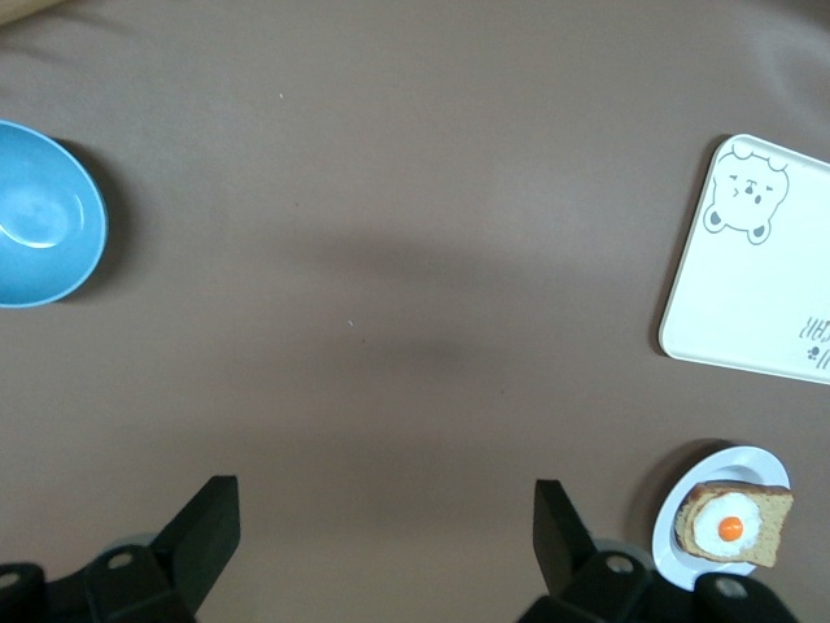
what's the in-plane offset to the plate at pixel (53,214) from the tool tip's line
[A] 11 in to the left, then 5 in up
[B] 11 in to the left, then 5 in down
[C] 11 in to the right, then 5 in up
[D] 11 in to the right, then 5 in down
A
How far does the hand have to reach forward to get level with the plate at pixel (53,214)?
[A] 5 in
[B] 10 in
B
